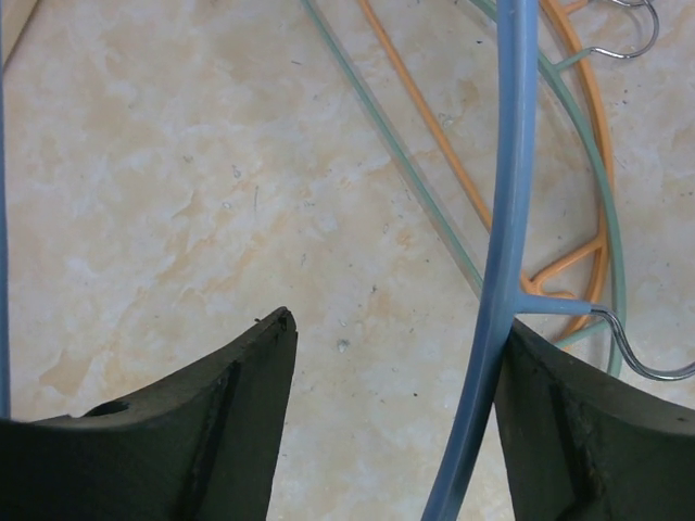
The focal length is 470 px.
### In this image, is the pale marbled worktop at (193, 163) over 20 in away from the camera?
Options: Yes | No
No

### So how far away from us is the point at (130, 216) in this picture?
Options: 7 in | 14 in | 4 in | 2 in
14 in

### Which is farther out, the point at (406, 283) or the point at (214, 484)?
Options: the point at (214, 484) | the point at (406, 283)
the point at (406, 283)

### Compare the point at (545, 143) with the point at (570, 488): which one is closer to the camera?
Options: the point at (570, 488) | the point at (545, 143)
the point at (570, 488)

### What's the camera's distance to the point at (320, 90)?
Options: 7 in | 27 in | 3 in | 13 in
13 in

